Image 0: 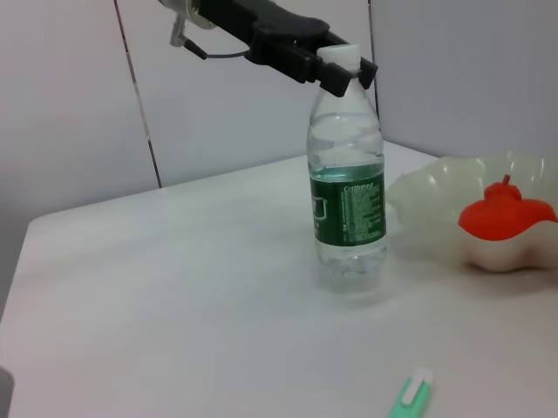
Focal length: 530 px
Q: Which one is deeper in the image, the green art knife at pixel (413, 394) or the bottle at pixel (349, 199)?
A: the bottle
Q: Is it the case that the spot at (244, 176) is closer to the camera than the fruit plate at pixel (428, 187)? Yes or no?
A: no
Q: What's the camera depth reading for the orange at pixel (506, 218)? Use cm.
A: approximately 43.9 cm
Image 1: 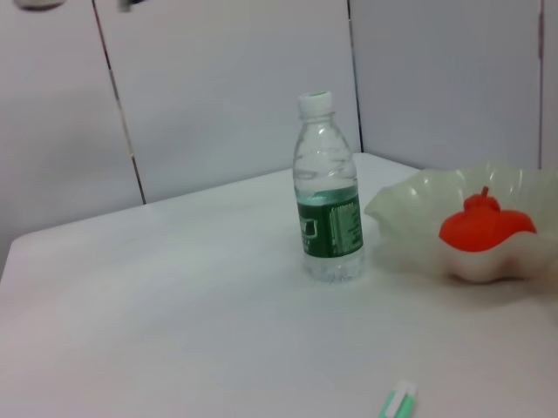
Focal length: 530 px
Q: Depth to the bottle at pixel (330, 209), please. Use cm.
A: approximately 48.1 cm
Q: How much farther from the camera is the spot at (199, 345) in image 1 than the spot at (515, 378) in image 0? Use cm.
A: 10.2 cm
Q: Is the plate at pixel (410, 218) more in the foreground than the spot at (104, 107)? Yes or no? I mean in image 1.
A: yes
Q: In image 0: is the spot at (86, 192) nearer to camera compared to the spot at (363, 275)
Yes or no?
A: no
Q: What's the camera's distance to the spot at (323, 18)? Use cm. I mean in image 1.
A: approximately 87.5 cm
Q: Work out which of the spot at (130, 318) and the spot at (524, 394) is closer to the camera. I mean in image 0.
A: the spot at (524, 394)
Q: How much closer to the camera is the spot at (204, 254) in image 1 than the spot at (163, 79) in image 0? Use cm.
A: 19.0 cm
